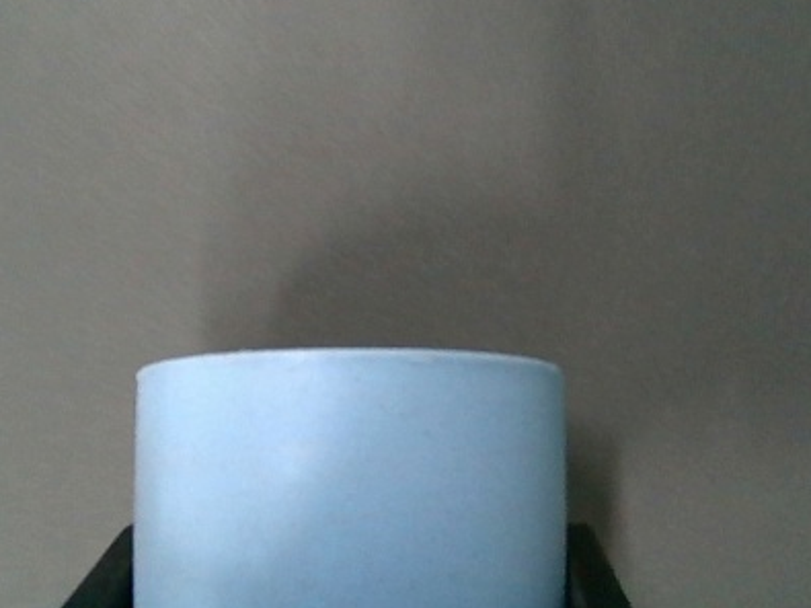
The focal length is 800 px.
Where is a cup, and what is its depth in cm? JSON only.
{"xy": [352, 508], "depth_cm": 11.0}
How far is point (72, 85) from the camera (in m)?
0.19
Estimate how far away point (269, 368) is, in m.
0.11
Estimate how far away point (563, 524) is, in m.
0.13
